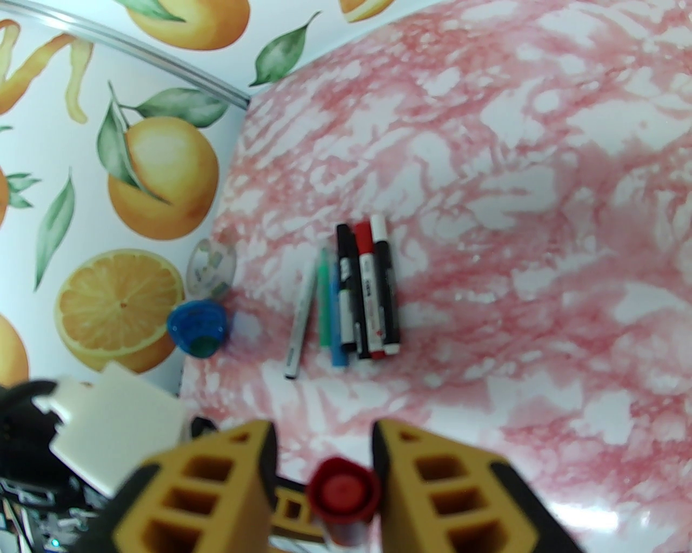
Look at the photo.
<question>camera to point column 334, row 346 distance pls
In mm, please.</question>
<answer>369</answer>
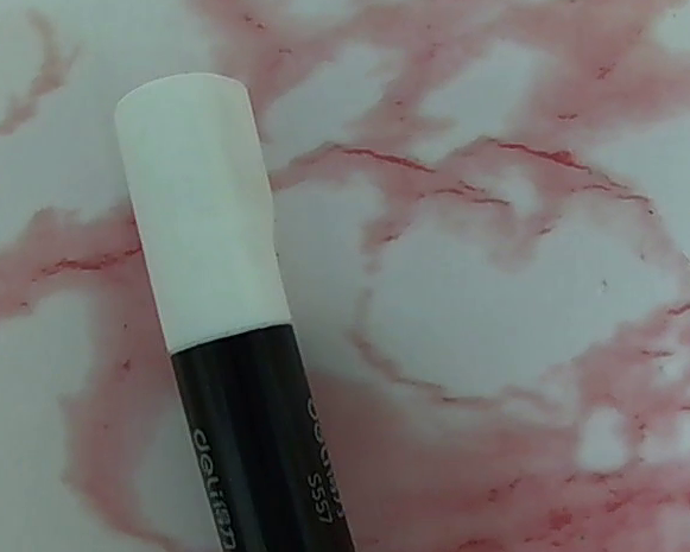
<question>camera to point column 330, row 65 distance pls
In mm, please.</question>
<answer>106</answer>
